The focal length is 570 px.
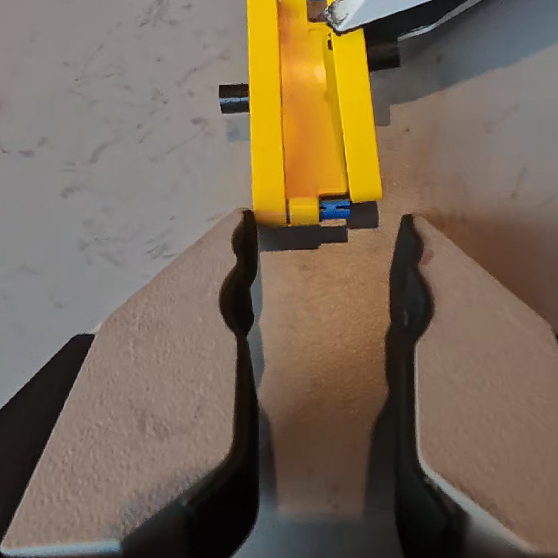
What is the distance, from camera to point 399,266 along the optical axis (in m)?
0.130

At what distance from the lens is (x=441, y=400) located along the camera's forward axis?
8.0 centimetres

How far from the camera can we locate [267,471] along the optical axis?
142 millimetres

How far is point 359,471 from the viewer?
140 mm
